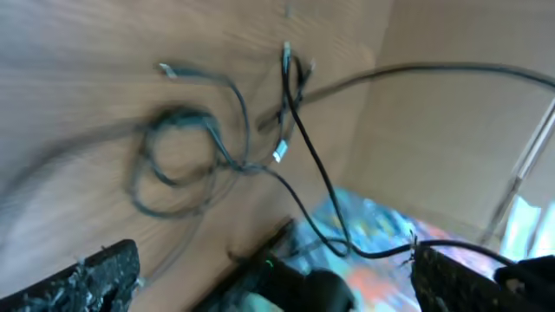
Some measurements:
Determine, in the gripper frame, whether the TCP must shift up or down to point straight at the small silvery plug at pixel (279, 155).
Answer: down
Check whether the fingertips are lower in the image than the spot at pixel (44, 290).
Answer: no
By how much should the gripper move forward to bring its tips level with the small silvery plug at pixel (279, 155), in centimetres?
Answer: 31.6 cm
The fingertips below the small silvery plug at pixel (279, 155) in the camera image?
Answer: yes
